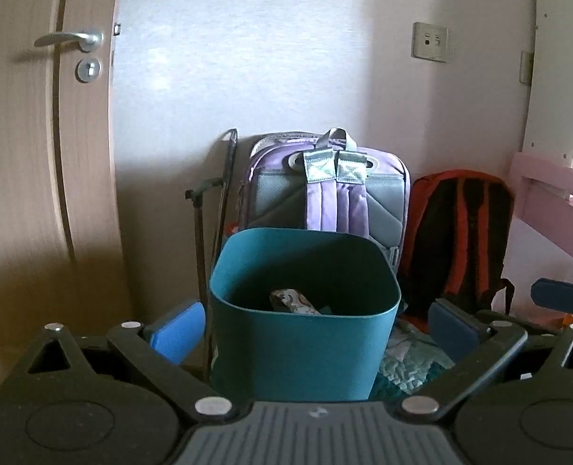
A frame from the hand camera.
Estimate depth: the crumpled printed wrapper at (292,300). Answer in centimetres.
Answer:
50.9
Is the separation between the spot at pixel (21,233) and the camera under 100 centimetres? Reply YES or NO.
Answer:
YES.
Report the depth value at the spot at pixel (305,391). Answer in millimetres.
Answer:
398
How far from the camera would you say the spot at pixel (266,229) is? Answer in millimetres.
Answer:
547
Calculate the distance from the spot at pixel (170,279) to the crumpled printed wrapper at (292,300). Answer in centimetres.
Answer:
50.2
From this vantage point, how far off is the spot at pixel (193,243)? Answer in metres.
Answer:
0.854
